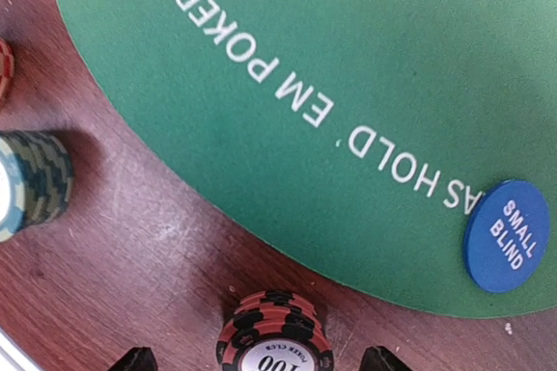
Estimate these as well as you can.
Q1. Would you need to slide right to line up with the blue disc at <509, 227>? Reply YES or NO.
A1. YES

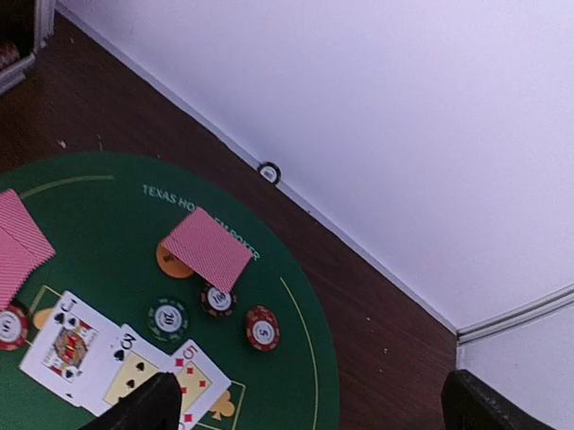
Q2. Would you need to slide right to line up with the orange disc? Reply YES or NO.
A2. NO

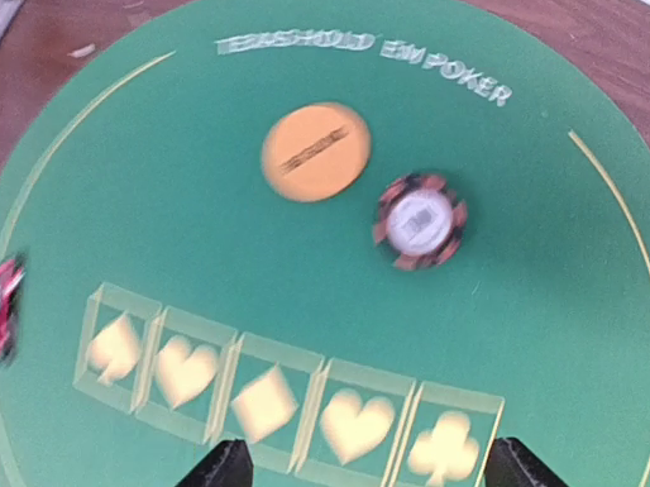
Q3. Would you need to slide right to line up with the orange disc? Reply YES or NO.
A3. NO

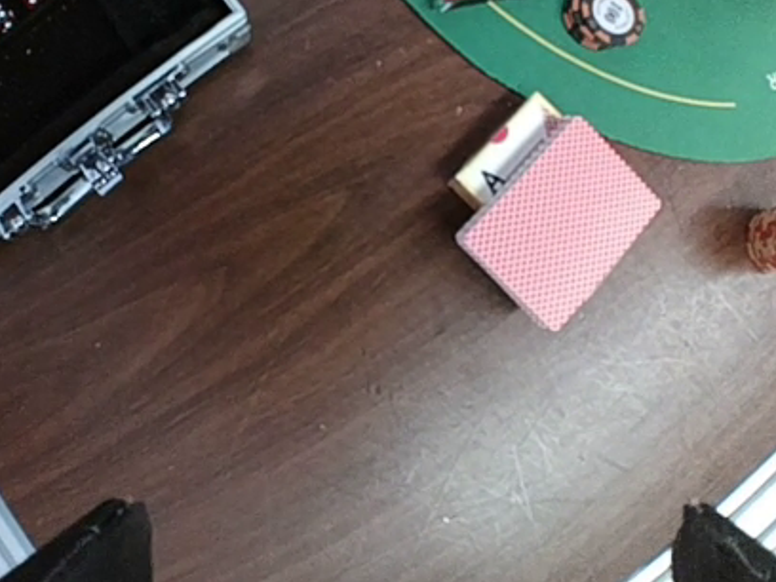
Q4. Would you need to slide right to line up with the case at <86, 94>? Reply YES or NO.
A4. NO

